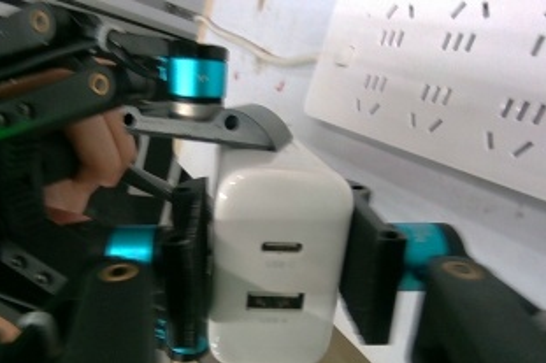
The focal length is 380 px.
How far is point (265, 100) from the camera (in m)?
0.374
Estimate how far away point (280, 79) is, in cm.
35.8
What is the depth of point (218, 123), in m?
0.096
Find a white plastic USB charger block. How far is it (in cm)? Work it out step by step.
Pixel: (283, 197)
Opposite edges: (214, 251), (341, 259)
Size in the image = sqrt((341 - 214)^2 + (259 - 251)^2) = 127 px
Actual size ≈ 3.0 cm
Depth = focal length * actual size / size in the image = 380 * 3.0 / 127 = 9.0 cm
